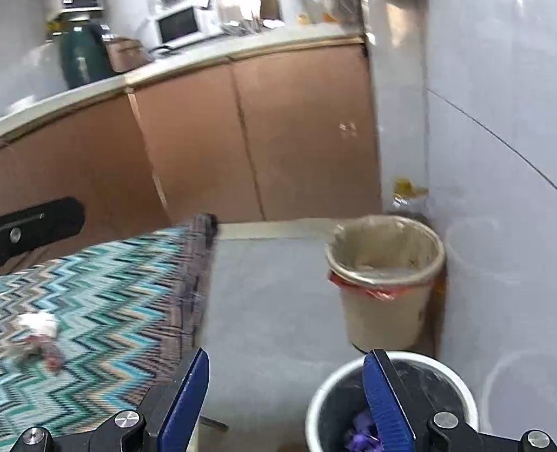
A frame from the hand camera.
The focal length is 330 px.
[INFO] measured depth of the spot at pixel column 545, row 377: 7.9 in
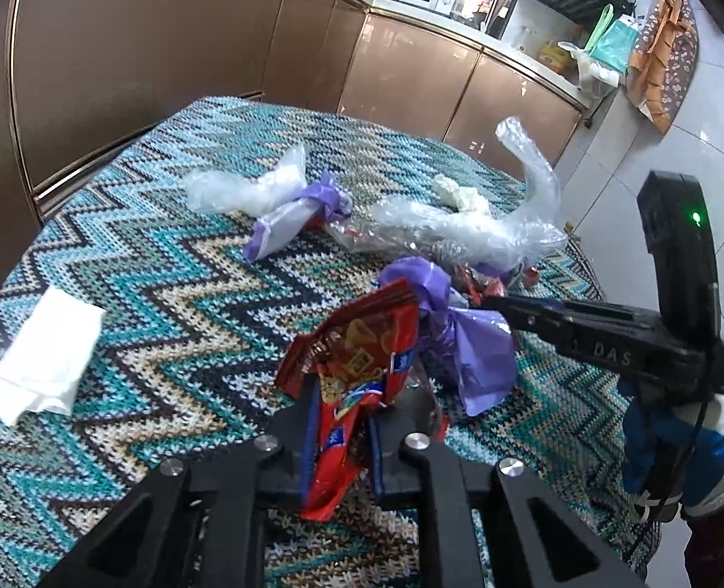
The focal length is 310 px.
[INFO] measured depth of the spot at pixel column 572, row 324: 4.7 in
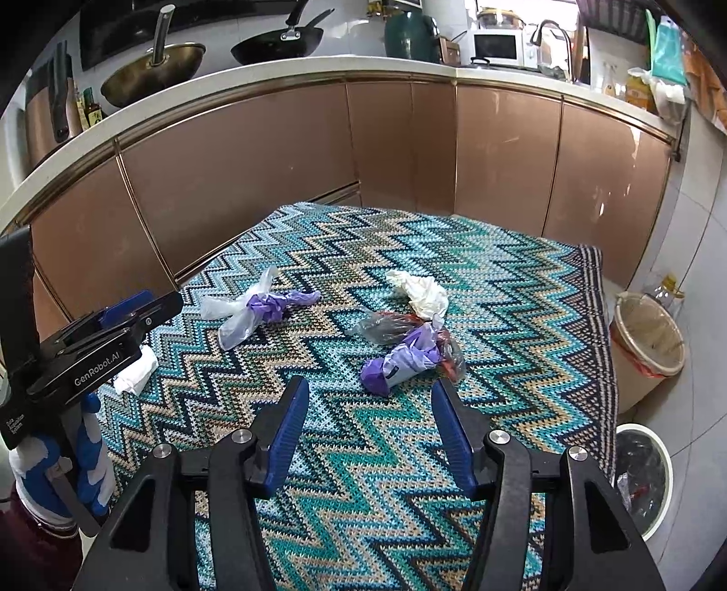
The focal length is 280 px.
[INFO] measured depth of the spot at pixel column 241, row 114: 17.1 in
